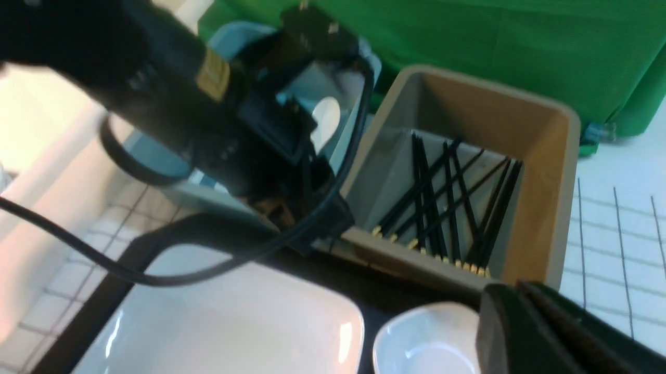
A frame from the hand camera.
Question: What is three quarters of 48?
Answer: 36

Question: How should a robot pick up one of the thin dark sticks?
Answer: Pinch it gently near its middle.

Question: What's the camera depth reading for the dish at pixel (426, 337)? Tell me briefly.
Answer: Around 47.1 centimetres.

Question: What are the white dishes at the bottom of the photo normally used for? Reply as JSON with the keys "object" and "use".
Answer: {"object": "white dishes", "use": "holding or serving food"}

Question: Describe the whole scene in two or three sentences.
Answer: A black gripper with a cable reaches in from the upper left over a white surface marked with a grid. Below it are white dishes, and beyond them are a grey-brown bin holding thin dark sticks and a pale blue bin. Green material hangs across the background.

